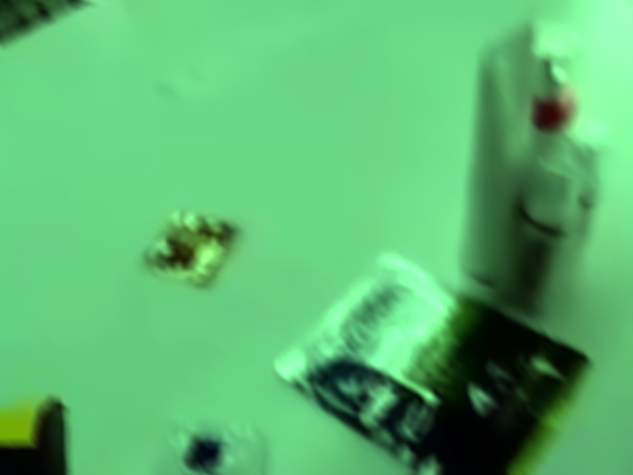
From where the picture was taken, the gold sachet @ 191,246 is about 16.1 in away.
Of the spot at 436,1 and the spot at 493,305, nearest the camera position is the spot at 493,305.
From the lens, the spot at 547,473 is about 9.7 in away.
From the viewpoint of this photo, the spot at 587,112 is 18.3 in away.
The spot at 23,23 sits 133.1 in from the camera.
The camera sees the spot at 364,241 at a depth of 15.3 in.
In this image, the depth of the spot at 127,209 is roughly 17.8 in.
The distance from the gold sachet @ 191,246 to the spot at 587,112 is 15.6 in.
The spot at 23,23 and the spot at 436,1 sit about 152.3 in from each other.
